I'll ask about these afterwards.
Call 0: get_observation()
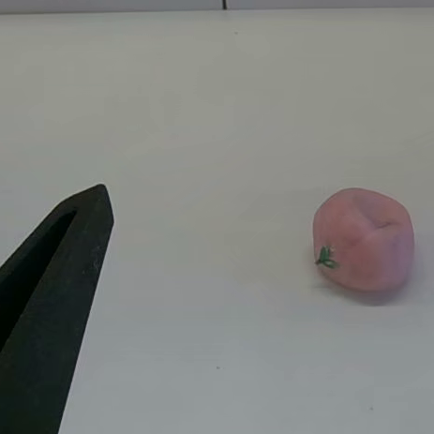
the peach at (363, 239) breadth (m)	0.060
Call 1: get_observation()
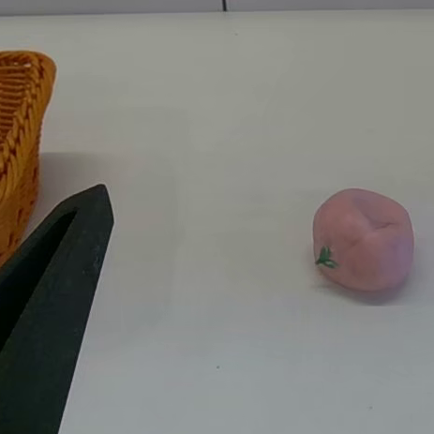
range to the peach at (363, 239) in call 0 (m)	0.352
